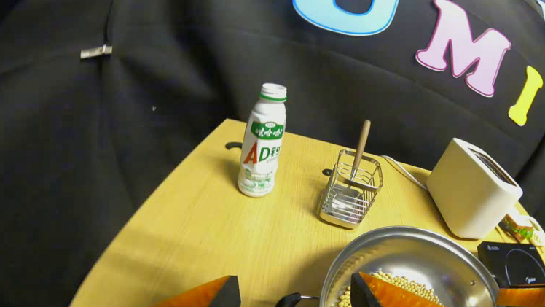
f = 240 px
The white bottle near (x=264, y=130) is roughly 5.6 centimetres across.
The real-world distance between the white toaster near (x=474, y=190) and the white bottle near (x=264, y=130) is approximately 41.2 centimetres.
